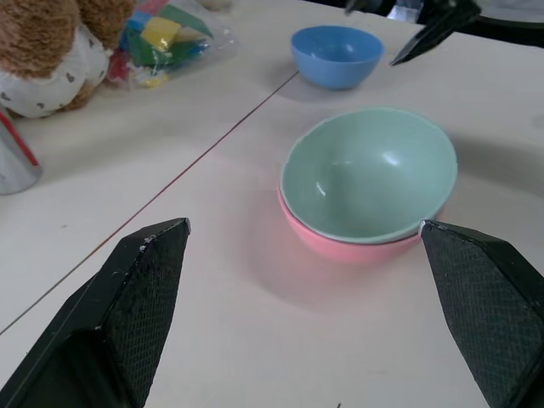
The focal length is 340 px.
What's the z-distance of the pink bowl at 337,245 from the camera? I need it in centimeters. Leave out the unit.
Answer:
22.5
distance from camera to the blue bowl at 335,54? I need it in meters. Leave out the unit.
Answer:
0.478
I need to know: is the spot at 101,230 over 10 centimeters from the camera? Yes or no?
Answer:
Yes.
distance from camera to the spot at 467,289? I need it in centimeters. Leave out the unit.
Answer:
7.7
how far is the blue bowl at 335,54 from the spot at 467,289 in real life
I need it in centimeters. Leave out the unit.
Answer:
46.7
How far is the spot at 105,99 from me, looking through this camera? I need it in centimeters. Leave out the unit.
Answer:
41.7
